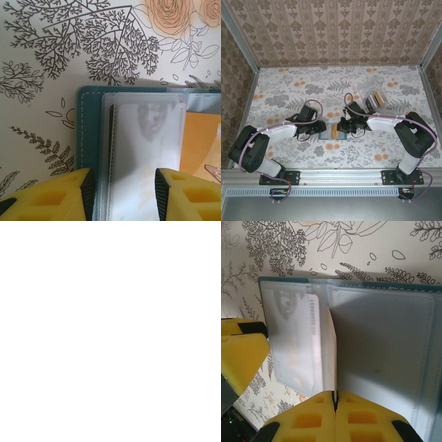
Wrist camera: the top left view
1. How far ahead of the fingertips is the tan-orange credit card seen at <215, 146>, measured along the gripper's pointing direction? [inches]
1.1
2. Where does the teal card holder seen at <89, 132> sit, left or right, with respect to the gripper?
left
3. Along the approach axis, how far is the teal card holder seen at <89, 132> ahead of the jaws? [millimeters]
12
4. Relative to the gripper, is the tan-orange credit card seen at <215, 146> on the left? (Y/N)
N
